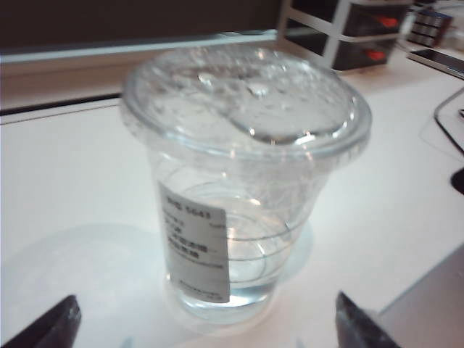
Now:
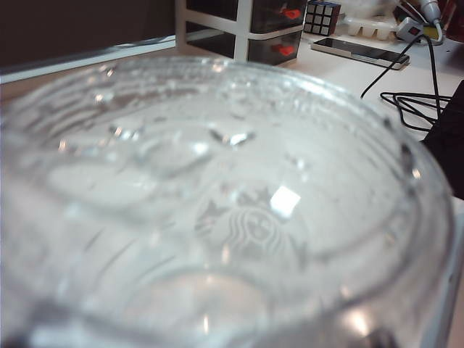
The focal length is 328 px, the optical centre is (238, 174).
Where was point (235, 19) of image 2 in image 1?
[331, 21]
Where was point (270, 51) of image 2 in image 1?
[359, 53]
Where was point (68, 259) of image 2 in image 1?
[157, 180]
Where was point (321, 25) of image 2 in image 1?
[426, 35]
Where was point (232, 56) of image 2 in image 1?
[321, 54]
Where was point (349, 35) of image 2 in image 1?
[455, 50]
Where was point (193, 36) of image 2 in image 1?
[292, 32]
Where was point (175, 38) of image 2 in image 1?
[275, 31]
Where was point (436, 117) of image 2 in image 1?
out of view
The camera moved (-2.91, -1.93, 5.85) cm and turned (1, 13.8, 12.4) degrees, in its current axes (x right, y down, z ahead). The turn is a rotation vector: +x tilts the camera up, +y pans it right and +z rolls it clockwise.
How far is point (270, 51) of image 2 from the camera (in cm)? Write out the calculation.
Same point in image 1: (359, 53)
Lens distortion: small
With the camera's turn undone = (359, 53) rotated by (-1, -13.8, -12.4) degrees = (249, 51)
Shift in x = 249 - 270 = -21 px
Pixels from centre = 249 - 238 = 11 px
Depth = (focal length * move right - pixels from centre * move ahead) / shift = (328 * (-2.91) - 11 * 5.85) / (-21) = (-954.48 - 64.35) / (-21) = -1018.83 / (-21) = 48.5 cm
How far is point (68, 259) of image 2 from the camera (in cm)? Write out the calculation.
Same point in image 1: (157, 180)
Lens distortion: small
With the camera's turn undone = (157, 180) rotated by (-1, -13.8, -12.4) degrees = (71, 215)
Shift in y = 215 - 259 = -44 px
Pixels from centre = 215 - 174 = 41 px
Depth = (focal length * move down - pixels from centre * move ahead) / shift = (328 * (-1.93) - 41 * 5.85) / (-44) = (-633.04 - 239.85) / (-44) = -872.89 / (-44) = 19.8 cm
